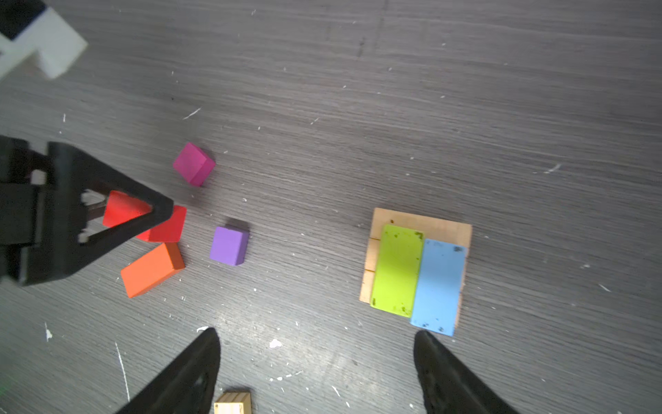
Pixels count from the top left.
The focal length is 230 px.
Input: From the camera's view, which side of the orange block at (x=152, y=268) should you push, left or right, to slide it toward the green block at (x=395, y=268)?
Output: left
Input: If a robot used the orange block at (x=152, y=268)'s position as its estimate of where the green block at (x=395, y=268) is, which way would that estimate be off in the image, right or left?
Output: left
